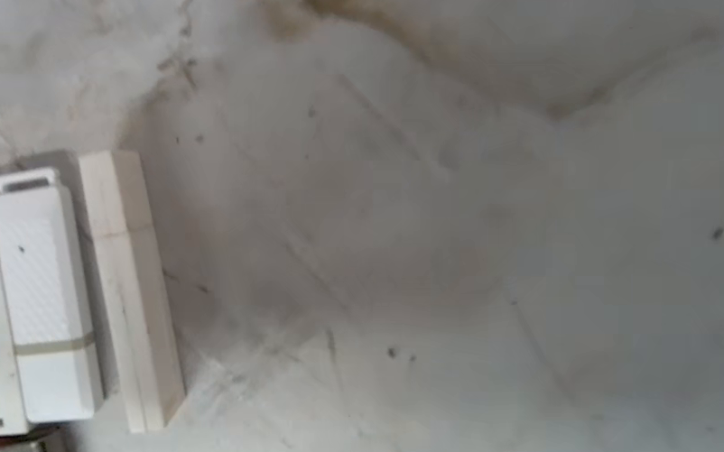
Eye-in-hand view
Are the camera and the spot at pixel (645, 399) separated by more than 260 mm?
nope
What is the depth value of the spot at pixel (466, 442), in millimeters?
140 mm
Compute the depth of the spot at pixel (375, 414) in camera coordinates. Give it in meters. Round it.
0.14 m
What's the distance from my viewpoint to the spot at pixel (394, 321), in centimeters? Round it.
14 cm
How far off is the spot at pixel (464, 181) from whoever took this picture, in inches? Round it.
5 in
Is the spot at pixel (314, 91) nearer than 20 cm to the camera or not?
yep
